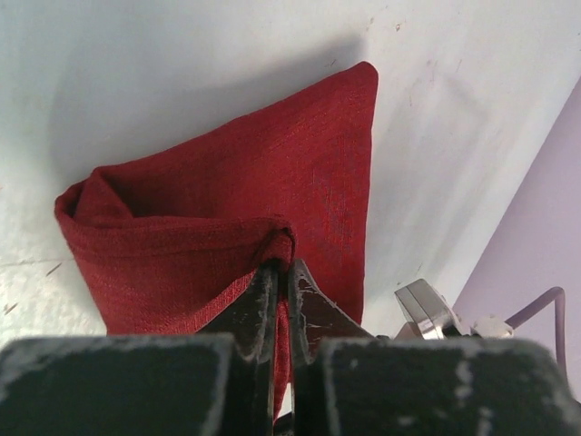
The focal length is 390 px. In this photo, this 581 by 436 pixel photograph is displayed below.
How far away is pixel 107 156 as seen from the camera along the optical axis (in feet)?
0.451

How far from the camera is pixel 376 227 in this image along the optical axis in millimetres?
329

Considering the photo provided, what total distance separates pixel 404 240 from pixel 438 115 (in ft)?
0.425

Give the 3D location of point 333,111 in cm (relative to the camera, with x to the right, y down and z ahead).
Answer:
(2.1, -5.2, 19.1)

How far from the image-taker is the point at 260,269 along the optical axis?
125mm

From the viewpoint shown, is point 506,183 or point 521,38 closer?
point 521,38

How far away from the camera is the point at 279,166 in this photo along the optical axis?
0.614ft

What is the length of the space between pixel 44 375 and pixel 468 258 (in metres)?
0.699

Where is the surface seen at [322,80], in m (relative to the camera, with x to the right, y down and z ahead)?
(0.016, -0.067, 0.190)

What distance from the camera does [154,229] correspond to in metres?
0.126

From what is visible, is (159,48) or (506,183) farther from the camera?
(506,183)

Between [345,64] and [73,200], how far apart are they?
14.8 cm

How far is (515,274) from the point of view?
73.1 centimetres

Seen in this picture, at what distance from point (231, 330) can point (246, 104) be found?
0.383 feet

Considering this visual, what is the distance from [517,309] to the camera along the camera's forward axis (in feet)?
2.388

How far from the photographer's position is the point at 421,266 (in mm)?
478

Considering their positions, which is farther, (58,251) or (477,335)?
(477,335)

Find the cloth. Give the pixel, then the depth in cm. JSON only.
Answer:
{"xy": [267, 201], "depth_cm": 19.2}
